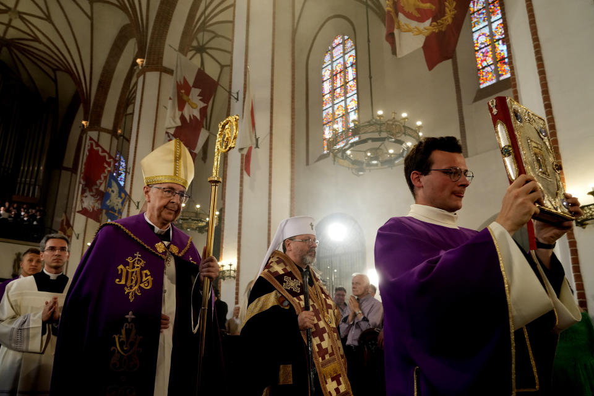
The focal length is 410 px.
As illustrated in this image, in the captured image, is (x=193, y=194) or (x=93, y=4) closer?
(x=93, y=4)

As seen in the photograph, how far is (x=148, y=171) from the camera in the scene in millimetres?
2900

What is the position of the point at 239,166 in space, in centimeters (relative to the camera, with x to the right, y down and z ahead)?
(-107, -59, 763)

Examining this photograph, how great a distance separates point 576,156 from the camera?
3748mm

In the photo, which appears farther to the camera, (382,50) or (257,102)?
(382,50)

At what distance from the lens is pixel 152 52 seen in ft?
36.1

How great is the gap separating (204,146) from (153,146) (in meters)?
6.72

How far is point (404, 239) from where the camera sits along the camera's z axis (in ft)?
4.55

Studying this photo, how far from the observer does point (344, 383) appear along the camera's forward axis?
119 inches

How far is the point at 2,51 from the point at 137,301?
63.5ft

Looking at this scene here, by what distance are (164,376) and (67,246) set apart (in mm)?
1850

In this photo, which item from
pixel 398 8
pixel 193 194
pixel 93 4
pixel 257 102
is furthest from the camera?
pixel 193 194

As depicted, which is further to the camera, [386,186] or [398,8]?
[386,186]

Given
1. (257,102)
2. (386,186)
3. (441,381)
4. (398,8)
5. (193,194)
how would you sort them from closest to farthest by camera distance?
1. (441,381)
2. (398,8)
3. (257,102)
4. (386,186)
5. (193,194)

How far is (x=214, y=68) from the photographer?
50.2ft

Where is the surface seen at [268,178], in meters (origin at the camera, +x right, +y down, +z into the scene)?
(-0.51, -0.35, 7.43)

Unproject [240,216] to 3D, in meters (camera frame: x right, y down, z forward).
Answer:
(-1.00, 0.33, 7.29)

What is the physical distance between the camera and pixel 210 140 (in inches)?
655

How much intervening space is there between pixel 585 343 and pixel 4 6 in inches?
717

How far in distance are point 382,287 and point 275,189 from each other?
20.1ft

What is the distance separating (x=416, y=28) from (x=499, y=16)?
518 cm

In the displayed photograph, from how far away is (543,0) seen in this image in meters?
4.21

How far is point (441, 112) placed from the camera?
933 cm
